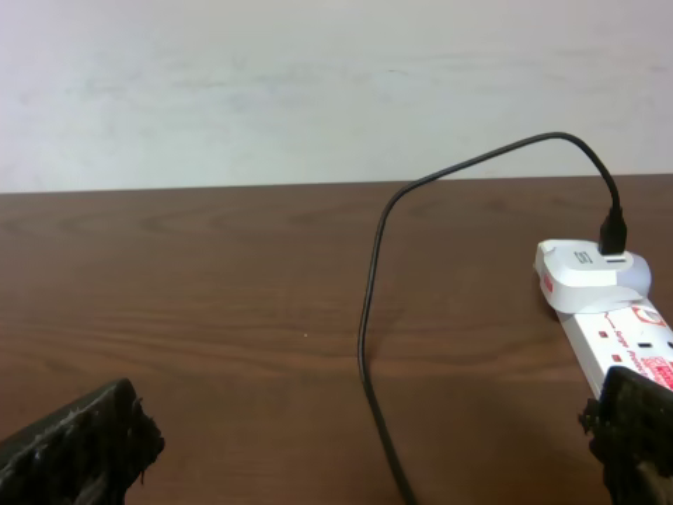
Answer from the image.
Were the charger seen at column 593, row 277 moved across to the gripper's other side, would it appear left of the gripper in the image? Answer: yes
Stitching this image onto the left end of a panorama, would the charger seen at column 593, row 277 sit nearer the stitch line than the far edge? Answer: yes
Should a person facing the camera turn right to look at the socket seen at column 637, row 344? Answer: no
